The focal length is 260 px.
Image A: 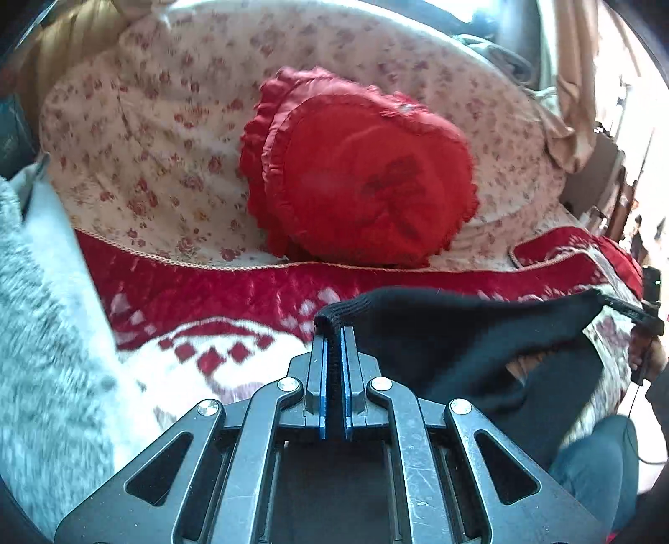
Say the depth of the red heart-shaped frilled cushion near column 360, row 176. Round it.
About 0.32m.
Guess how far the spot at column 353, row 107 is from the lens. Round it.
About 0.29m.
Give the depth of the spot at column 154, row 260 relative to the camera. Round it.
About 0.28m.
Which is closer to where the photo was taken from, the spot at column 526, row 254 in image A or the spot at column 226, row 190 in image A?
The spot at column 226, row 190 in image A.
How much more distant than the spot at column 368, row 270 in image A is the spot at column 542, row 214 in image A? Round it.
About 0.27m.
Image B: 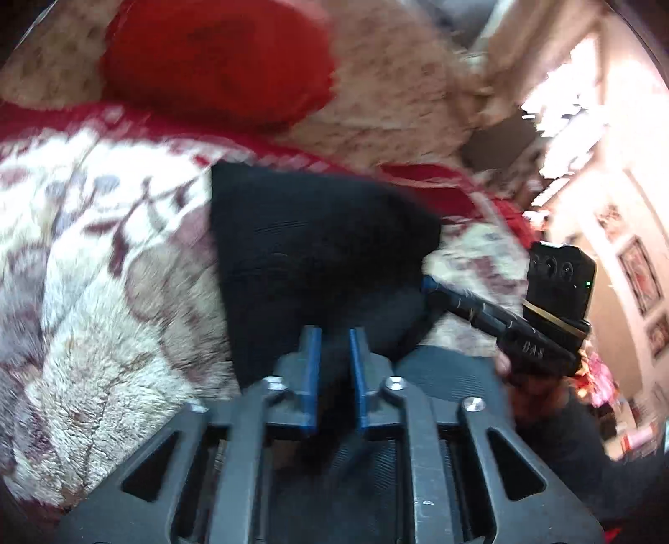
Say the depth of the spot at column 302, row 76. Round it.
About 0.34m.
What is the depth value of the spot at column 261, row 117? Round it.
About 0.36m.
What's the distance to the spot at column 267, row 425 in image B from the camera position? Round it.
About 0.06m.
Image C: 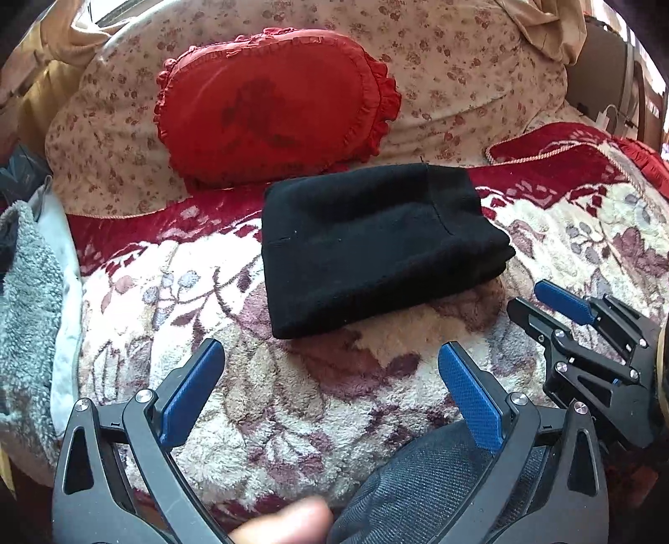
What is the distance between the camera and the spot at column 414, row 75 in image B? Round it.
About 0.56m.
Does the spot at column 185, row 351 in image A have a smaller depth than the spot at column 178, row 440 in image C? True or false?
False.
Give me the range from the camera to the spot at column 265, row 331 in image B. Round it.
About 0.13m.
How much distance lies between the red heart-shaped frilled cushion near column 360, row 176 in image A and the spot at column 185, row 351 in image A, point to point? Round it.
About 0.29m.
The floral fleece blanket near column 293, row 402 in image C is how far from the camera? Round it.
About 0.16m.
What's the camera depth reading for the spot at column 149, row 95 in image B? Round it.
About 0.22m.
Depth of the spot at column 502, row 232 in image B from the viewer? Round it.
About 0.56m.
